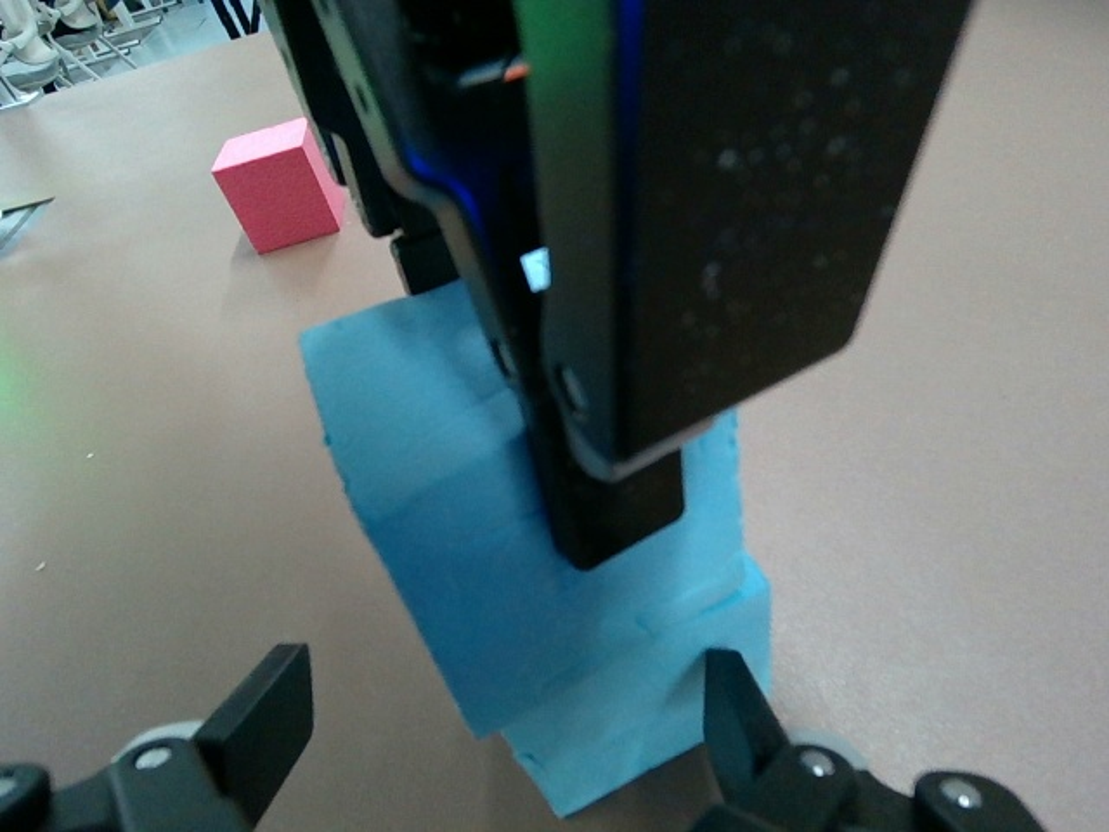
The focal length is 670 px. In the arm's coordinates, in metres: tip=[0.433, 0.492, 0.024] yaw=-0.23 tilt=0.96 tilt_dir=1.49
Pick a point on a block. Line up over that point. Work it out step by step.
Block: at (286, 200)
Going straight down, the gripper lands at: (514, 662)
Error right in the image ≈ -0.157 m
Error up in the image ≈ 0.324 m
Image right, in the arm's axes = (cos(yaw), sin(yaw)) = (cos(-0.23), sin(-0.23)) = (0.974, -0.228)
Image up, in the arm's axes = (-sin(yaw), cos(yaw)) = (0.228, 0.974)
Move = error right · image right + error up · image up = -0.157 · (0.974, -0.228) + 0.324 · (0.228, 0.974) = (-0.079, 0.351) m
Target = tip + move = (0.433, 0.492) + (-0.079, 0.351) = (0.354, 0.843) m
Length of the move = √((-0.079)² + 0.351²) = 0.360 m
Already lined up (within 0.02 m)? 0.360 ≥ 0.02, so no
